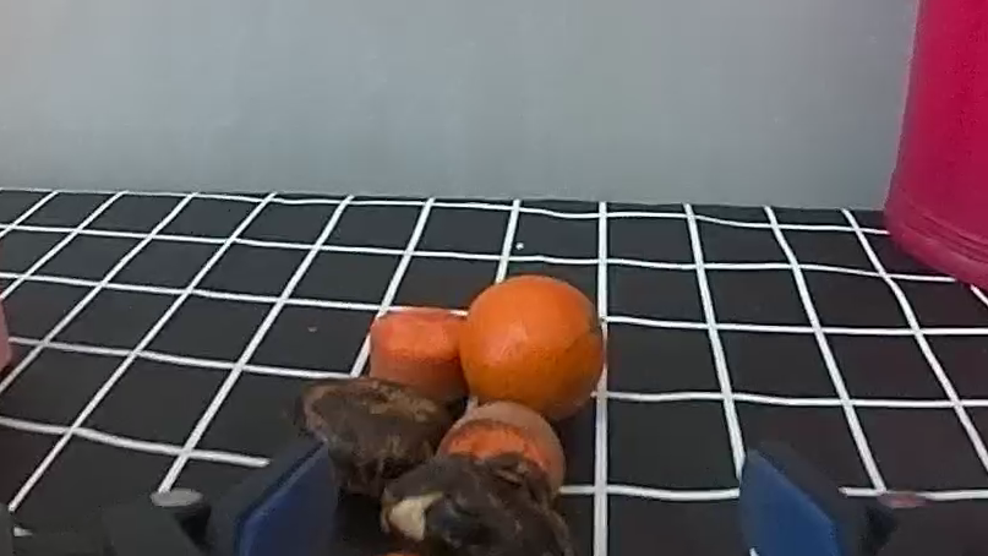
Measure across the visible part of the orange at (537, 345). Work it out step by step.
Actual size ~ 4.0 cm
Endpoints: (464, 326), (603, 362)
Size in pixels = sqrt((603 - 464)**2 + (362 - 326)**2) = 144 px
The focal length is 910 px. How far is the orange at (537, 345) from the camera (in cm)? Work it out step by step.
Depth = focal length * actual size / size in pixels = 910 * 4.0 / 144 = 25.3 cm
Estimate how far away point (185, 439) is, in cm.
24.9
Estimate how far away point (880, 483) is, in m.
0.24
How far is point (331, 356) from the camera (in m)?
0.30
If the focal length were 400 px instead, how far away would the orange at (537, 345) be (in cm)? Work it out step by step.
Depth = focal length * actual size / size in pixels = 400 * 4.0 / 144 = 11.1 cm
